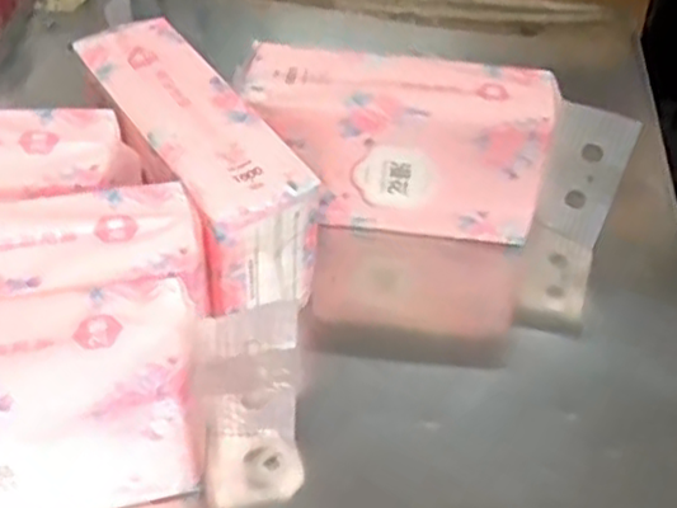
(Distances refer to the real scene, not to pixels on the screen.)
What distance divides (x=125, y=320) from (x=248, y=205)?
129 millimetres

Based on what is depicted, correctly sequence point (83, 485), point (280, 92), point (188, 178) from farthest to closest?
1. point (280, 92)
2. point (188, 178)
3. point (83, 485)

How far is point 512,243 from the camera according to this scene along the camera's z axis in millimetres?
754

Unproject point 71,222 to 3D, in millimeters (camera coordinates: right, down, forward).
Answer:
(-176, -21, 568)

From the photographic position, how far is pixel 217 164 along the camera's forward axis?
614mm

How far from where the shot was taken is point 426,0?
1.031 m

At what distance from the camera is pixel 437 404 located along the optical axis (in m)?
0.640

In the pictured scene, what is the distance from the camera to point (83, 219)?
57.0cm

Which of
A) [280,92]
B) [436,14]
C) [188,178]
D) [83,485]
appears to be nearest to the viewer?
[83,485]

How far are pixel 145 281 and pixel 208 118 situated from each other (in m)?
0.171

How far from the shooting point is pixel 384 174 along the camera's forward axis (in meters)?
0.708

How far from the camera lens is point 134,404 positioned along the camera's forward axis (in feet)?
1.609

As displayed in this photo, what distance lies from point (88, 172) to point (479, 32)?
0.614 metres

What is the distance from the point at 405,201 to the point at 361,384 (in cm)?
17.5

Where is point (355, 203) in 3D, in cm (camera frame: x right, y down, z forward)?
(1.4, -4.3, 73.5)

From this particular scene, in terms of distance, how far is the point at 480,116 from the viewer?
668 millimetres

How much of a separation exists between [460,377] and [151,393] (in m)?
0.254

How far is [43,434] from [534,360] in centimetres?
41.0

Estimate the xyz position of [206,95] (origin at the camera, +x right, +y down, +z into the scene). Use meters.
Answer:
(-0.104, -0.124, 0.672)

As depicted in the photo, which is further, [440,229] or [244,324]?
[440,229]

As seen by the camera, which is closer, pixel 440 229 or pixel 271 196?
pixel 271 196

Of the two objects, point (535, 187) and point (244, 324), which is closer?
point (244, 324)

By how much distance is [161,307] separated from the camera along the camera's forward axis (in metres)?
0.525
